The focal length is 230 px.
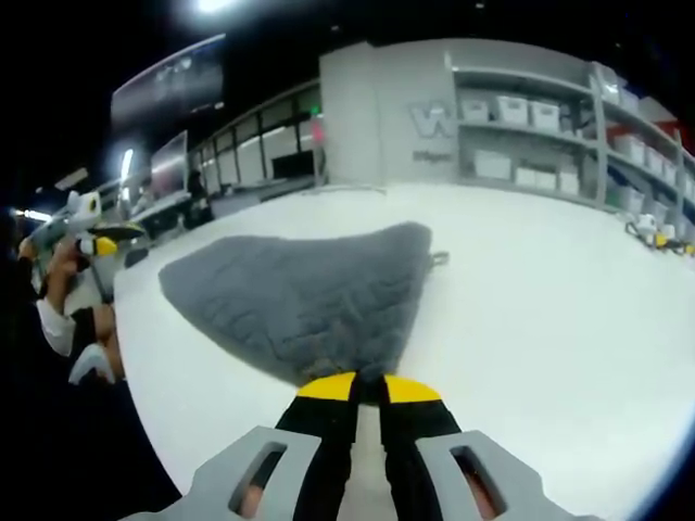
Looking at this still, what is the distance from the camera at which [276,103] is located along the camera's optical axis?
3288 mm

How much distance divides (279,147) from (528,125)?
155.84 inches

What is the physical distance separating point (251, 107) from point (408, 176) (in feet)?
11.943

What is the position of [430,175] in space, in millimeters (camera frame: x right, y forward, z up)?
(830, 2512, 1132)

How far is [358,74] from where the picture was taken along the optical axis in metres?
2.075

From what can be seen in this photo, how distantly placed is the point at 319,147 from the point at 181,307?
114.42 inches

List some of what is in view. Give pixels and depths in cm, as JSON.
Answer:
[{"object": "shelving", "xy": [538, 134], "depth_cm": 129.7}]

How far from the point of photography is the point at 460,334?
157 mm

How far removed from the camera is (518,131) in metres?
1.789

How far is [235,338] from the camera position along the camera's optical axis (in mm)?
161

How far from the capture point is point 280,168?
10.509 feet

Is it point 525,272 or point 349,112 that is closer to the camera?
point 525,272

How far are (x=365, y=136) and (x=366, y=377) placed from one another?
2878mm

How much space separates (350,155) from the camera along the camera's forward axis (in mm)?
2626

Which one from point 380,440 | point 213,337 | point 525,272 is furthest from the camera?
point 525,272

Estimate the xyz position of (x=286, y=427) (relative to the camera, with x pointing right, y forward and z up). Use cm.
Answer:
(-2.5, 6.0, -5.2)

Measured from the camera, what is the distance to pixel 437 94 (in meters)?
2.010

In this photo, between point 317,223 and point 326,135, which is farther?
point 326,135
